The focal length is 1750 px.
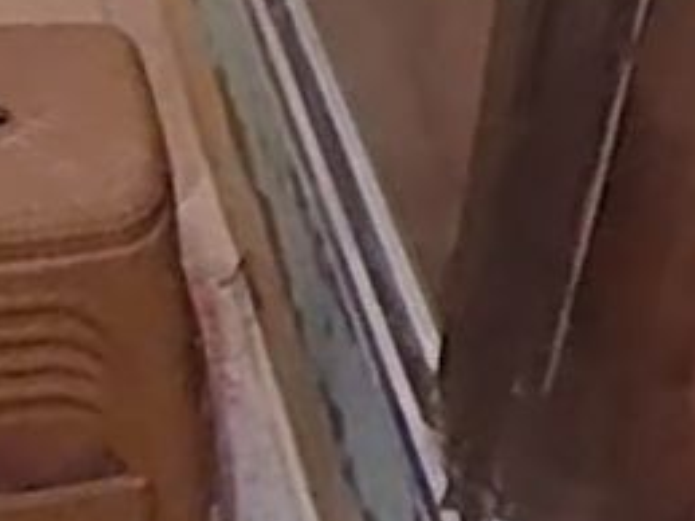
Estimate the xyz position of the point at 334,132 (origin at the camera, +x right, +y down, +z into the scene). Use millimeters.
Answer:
(-13, -123, 1687)

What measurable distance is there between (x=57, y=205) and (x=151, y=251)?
0.08 m

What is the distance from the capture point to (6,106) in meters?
1.42

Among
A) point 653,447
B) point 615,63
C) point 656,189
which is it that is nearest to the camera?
point 615,63

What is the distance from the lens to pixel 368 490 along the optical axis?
1.69m

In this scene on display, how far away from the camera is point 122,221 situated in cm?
138.4

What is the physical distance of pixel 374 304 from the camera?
63.97 inches

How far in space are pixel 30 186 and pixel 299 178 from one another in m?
0.44

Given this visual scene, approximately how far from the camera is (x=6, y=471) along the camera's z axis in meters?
1.51

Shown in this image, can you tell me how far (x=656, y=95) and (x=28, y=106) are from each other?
1.659 ft

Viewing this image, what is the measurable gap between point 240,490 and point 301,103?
413mm

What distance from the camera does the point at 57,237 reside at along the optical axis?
1.37m

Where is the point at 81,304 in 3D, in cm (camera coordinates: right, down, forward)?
(-21.5, 3.6, 141.4)

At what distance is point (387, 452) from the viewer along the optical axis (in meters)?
1.67

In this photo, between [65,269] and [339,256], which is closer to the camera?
[65,269]

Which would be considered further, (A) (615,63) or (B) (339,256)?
(B) (339,256)

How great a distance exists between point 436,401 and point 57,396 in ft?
1.04

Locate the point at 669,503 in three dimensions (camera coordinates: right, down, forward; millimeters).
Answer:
(305, 230, 1685)

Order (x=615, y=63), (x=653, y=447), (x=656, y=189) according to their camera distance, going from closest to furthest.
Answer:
(x=615, y=63), (x=656, y=189), (x=653, y=447)

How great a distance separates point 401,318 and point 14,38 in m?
0.42

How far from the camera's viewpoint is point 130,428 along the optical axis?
1507 mm

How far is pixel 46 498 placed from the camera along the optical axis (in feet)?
5.04
